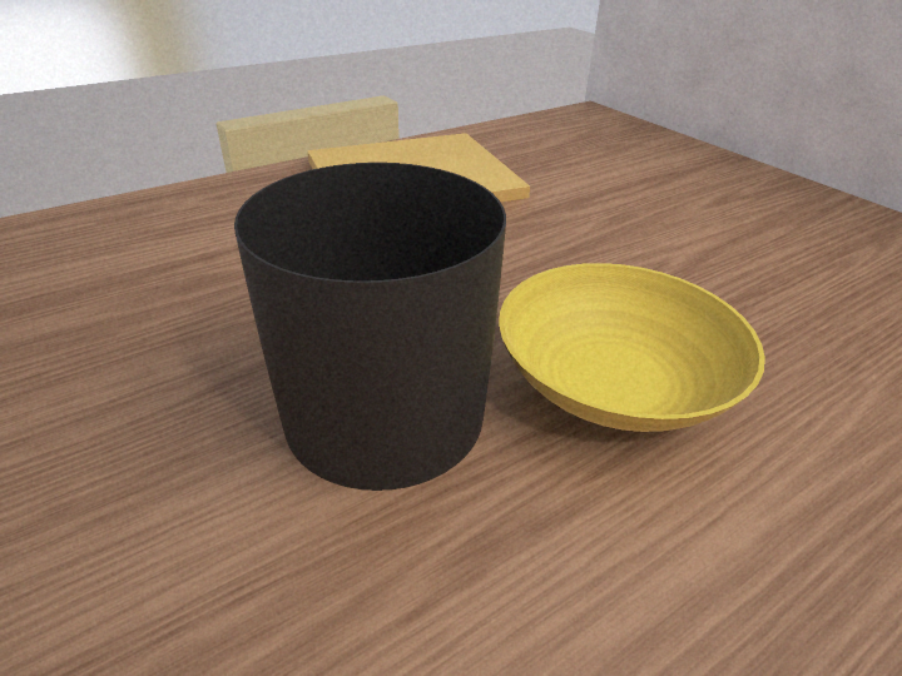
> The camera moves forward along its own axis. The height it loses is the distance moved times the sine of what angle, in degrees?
37
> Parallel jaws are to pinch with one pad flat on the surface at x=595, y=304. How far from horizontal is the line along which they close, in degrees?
44
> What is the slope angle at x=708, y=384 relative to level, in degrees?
40
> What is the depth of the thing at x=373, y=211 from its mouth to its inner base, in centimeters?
13
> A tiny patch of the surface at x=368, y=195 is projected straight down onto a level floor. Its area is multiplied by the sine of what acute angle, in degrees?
1
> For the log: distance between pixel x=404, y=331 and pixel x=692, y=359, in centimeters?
24
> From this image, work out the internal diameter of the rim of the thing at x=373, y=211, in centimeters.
13
